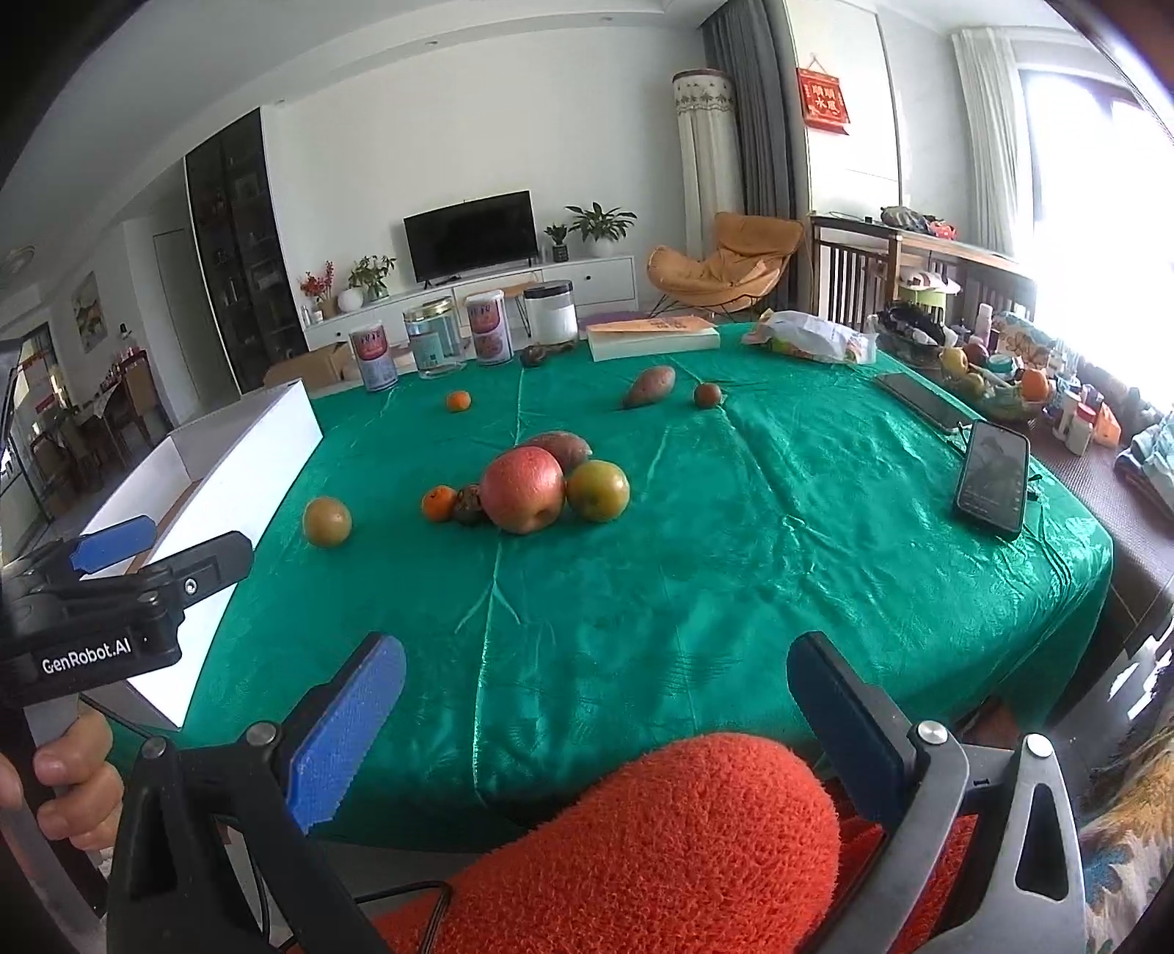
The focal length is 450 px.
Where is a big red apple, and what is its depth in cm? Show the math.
Pixel: (523, 481)
Endpoints: (522, 446), (522, 533)
Size in pixels = 533 - 446 = 87 px
Real size ≈ 6.7 cm
Distance from the camera = focal length · real size / size in pixels = 450 · 6.7 / 87 = 34.7 cm
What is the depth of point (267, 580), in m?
0.345
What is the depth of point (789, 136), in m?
1.754
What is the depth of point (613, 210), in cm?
259.3
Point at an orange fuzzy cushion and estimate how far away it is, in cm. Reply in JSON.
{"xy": [706, 846], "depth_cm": 12.3}
